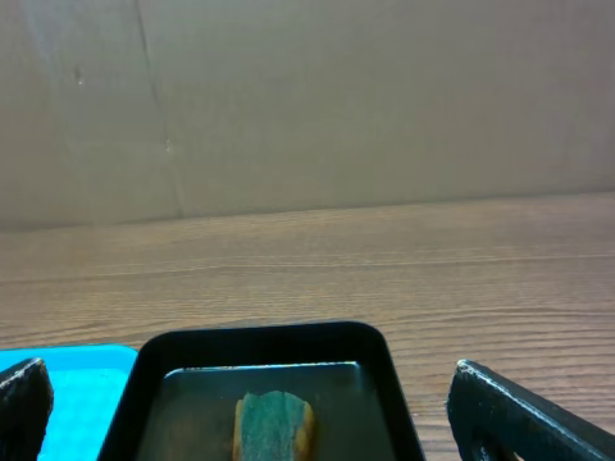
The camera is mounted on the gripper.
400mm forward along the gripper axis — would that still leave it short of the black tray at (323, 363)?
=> no
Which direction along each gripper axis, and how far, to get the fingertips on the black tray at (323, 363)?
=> 61mm right; 169mm down; 192mm forward
